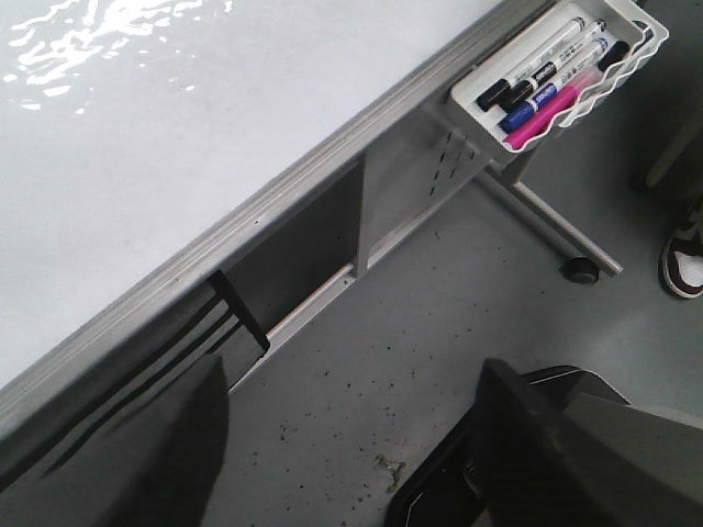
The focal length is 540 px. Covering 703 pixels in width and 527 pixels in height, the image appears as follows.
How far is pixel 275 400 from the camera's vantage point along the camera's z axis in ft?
3.426

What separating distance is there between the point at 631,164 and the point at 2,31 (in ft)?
4.320

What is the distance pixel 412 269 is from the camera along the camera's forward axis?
3.769ft

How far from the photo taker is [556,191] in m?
1.231

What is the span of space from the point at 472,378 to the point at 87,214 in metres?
0.946

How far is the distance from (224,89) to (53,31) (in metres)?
0.073

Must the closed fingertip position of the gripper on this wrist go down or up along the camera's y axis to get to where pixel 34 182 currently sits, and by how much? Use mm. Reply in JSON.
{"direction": "up", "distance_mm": 57}

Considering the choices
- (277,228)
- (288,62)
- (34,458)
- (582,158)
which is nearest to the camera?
(288,62)

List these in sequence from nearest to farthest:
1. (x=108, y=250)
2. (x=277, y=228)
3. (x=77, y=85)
(x=77, y=85), (x=108, y=250), (x=277, y=228)

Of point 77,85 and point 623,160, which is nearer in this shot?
point 77,85

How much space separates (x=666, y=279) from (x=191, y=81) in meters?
1.174

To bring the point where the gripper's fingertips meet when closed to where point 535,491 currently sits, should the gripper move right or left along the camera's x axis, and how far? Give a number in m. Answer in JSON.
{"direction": "right", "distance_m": 0.028}

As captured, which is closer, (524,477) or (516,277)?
(524,477)

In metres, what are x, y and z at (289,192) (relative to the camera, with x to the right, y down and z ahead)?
(-0.034, -0.027, 0.294)

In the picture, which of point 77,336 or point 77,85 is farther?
point 77,336

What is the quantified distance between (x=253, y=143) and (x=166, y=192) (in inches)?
1.97

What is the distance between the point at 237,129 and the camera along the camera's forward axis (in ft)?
0.886

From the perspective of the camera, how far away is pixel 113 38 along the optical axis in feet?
0.747

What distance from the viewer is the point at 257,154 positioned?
0.280 metres

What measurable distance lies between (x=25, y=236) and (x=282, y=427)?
34.34 inches

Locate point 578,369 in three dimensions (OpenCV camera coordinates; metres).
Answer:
(0.407, 0.230, 0.983)

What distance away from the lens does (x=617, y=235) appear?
1.201 m

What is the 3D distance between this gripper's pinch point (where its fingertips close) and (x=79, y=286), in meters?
0.181

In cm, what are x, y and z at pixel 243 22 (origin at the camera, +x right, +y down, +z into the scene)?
(-5.1, -10.3, 25.7)

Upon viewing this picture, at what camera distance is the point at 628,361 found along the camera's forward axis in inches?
43.43

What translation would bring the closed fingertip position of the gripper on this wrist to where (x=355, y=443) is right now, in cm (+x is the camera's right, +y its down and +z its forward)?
(0.6, 34.5, 90.4)

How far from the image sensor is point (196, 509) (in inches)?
3.73
